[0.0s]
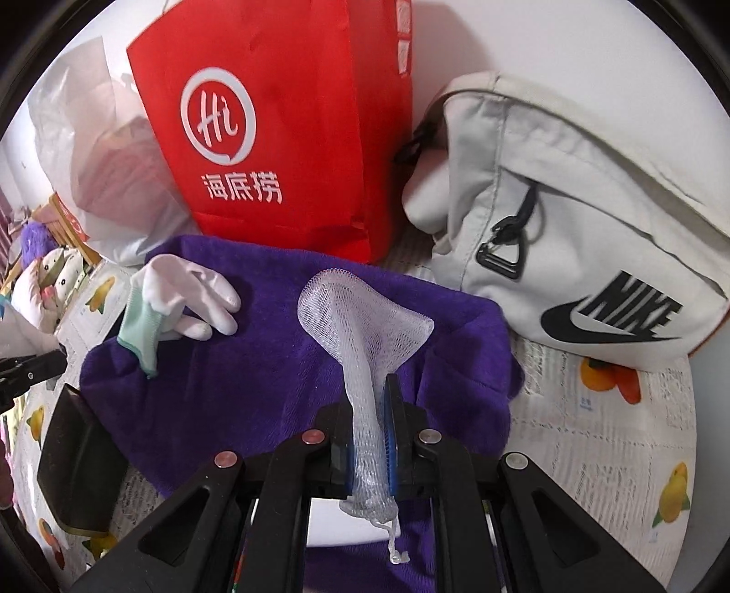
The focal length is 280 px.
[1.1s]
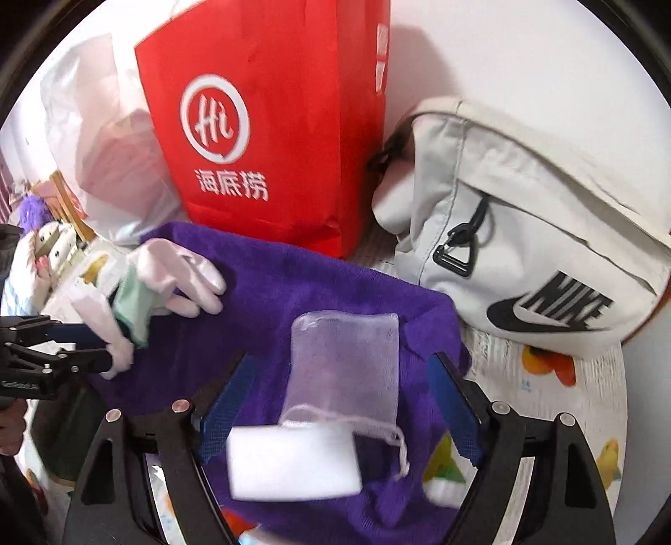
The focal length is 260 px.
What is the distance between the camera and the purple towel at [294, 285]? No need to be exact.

9 in

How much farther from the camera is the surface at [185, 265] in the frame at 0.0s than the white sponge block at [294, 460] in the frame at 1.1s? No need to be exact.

3 in

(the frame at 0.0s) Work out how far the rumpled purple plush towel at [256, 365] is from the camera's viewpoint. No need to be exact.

8 in

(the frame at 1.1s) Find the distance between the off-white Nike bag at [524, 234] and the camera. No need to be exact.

6 in

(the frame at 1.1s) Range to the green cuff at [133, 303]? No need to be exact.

7 in

